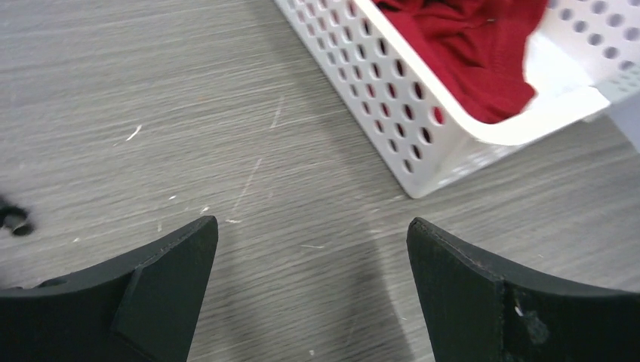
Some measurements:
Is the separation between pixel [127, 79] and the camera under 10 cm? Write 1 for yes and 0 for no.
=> 0
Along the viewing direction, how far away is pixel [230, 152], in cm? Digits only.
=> 20.5
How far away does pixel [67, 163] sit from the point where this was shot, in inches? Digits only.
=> 7.6
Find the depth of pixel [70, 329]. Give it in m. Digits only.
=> 0.062
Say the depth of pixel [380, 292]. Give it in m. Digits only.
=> 0.174
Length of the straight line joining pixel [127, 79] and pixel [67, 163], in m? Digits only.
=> 0.070
